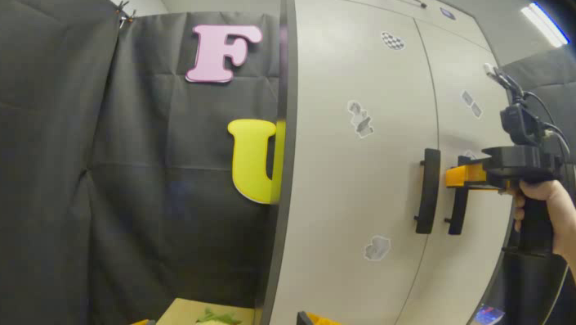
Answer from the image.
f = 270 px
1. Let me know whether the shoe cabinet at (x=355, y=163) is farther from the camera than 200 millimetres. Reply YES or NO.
YES
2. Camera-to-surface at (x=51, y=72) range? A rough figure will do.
~506 millimetres
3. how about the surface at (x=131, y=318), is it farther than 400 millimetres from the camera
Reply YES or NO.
YES
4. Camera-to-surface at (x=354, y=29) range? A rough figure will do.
~423 millimetres
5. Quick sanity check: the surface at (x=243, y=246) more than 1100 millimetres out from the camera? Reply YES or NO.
NO
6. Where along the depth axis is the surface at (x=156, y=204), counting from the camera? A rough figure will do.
~813 millimetres
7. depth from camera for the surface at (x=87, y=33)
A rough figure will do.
~653 millimetres
